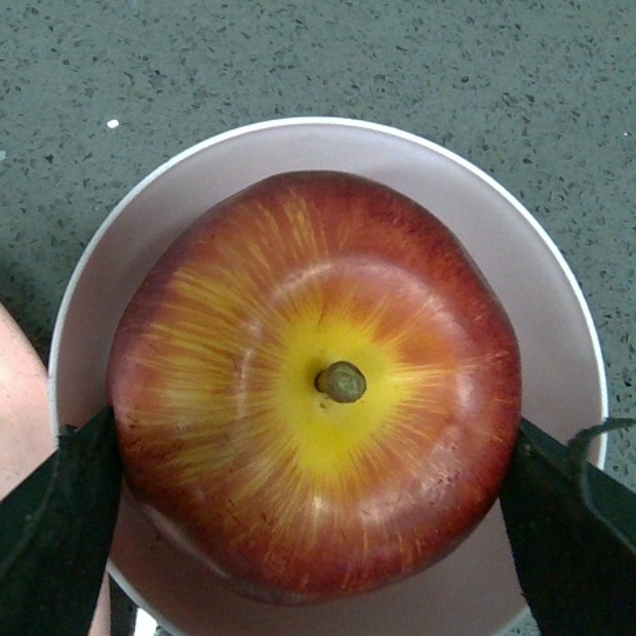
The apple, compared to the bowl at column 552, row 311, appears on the left side in the image.
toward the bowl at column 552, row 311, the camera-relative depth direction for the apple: farther
